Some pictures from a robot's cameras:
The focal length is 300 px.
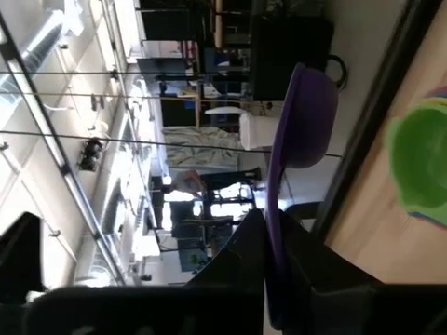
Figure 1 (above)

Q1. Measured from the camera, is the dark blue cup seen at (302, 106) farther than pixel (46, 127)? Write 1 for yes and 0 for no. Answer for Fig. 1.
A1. 0

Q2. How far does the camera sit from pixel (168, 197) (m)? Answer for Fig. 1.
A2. roughly 4.65 meters

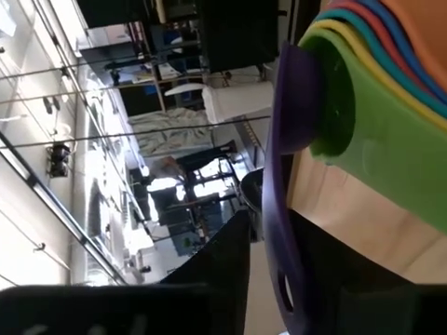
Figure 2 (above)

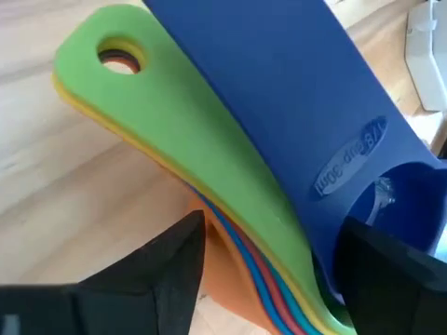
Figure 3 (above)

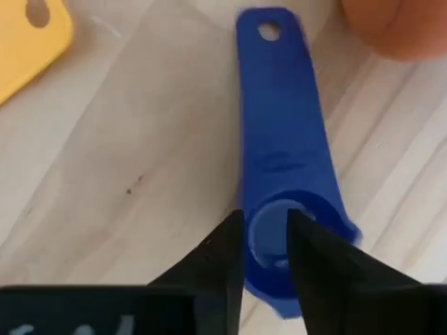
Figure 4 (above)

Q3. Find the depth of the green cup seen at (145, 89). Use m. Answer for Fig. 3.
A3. roughly 0.07 meters

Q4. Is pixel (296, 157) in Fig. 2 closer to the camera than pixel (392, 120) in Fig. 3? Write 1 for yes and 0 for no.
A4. 0

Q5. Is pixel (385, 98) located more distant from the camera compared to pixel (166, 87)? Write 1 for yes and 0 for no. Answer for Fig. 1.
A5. 0

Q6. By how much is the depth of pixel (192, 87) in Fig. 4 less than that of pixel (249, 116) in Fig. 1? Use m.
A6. 2.38 meters

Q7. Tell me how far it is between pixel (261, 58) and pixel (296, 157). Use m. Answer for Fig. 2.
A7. roughly 2.06 meters

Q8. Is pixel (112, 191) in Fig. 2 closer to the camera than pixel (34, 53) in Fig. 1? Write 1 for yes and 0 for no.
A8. 0

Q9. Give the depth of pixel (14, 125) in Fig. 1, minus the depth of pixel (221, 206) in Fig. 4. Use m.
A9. 2.72 meters

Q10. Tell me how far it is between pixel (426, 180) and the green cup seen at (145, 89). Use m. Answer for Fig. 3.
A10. roughly 0.10 meters

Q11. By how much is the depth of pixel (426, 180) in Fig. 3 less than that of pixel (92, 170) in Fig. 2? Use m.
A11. 4.48 meters

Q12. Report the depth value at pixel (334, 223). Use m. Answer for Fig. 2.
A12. roughly 0.31 meters

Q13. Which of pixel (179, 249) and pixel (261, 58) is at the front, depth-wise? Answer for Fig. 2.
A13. pixel (261, 58)

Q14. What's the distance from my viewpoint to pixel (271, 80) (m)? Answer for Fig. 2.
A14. roughly 2.66 meters

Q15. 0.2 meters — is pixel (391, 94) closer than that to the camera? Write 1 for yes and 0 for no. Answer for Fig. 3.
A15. 0

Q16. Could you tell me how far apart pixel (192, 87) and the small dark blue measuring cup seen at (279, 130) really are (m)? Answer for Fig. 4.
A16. roughly 0.04 meters

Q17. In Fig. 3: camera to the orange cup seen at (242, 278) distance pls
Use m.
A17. roughly 0.10 meters

